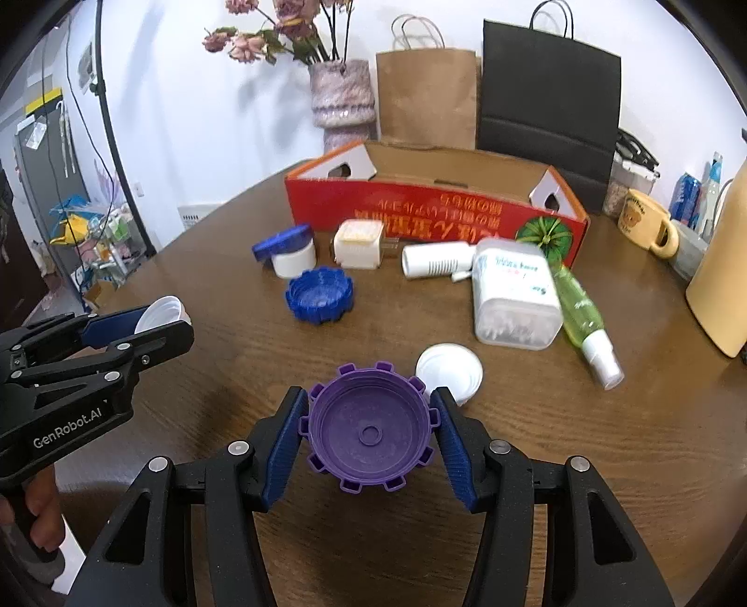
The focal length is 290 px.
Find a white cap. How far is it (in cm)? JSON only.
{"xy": [449, 365], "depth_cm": 16.7}
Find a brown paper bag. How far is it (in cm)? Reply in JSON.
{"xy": [426, 87], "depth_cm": 40.1}
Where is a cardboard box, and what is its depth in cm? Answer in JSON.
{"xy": [437, 194], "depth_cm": 24.2}
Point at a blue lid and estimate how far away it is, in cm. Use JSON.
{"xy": [289, 241], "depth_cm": 24.9}
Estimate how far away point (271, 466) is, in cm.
6.9
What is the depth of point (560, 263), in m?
0.22
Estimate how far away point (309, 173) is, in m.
0.33
